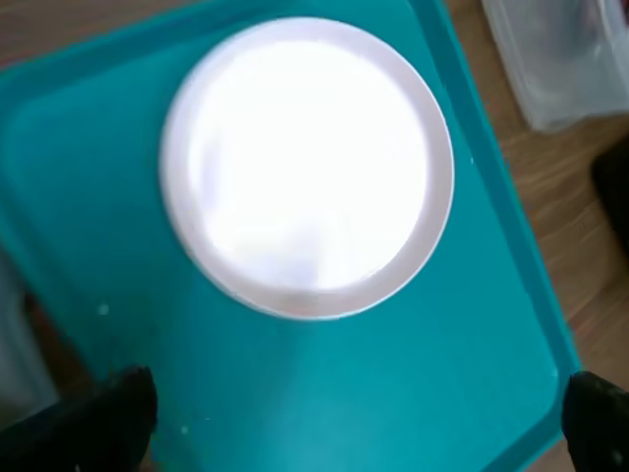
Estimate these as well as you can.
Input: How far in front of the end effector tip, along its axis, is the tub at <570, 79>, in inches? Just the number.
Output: 10.1
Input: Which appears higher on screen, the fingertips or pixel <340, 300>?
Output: pixel <340, 300>
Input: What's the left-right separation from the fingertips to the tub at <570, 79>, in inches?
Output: right 6.0
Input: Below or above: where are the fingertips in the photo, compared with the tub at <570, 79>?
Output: below
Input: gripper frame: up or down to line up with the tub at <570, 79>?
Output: up
